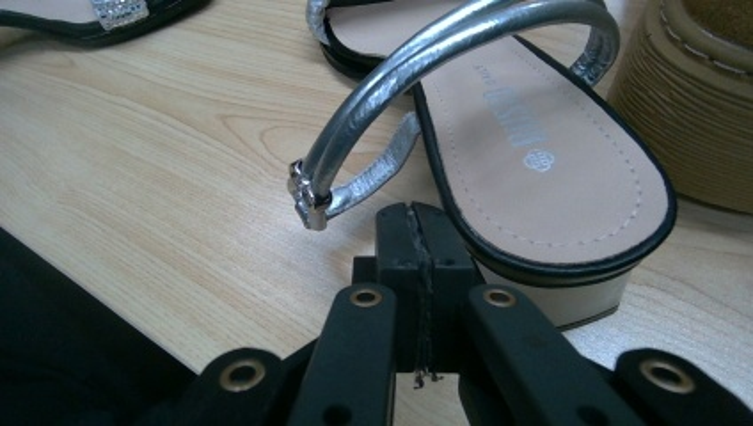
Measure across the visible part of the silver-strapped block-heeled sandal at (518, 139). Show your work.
Physical size ≈ 8.4 cm
Opposite edges: (363, 79), (673, 200)
Size in pixels = sqrt((673 - 363)^2 + (200 - 79)^2) = 333 px
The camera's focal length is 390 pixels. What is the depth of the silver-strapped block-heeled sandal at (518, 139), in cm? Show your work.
Depth = focal length * physical size / size in pixels = 390 * 8.4 / 333 = 9.8 cm
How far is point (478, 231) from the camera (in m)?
0.094
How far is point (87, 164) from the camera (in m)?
0.199
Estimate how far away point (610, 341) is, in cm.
12.0
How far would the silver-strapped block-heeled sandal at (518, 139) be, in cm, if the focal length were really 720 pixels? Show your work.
Depth = focal length * physical size / size in pixels = 720 * 8.4 / 333 = 18.2 cm
